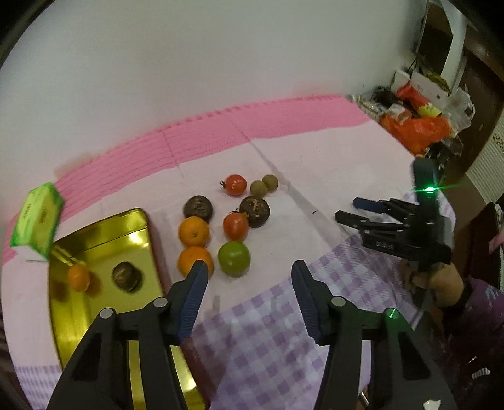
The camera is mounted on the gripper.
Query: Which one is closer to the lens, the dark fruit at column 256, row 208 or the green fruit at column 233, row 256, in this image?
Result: the green fruit
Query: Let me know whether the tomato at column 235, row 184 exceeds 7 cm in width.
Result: no
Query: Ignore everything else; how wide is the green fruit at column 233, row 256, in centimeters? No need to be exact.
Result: 3 cm
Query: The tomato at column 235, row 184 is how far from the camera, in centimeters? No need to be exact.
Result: 27 cm
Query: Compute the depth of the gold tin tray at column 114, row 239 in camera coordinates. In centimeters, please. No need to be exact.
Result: 23 cm
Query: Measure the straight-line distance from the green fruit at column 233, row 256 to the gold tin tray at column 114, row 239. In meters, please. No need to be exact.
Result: 0.18 m
